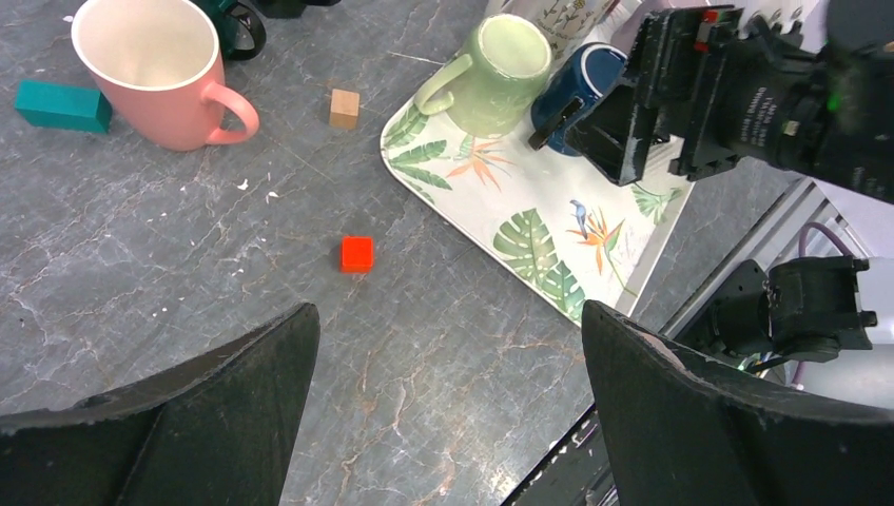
Q1. Going to the pale green mug at pixel (491,81) after the pink mug at pixel (147,46), would the gripper head right or left?
A1. Right.

Q2. If a crop mistakenly cut the blue mug at pixel (590,71) out of the photo, which half was kept, right or left?
A2. Left.

Q3. If a tag for the gripper must sit beside it facing away from the pink mug at pixel (147,46), should it go on the gripper's right or left side?
A3. Right.

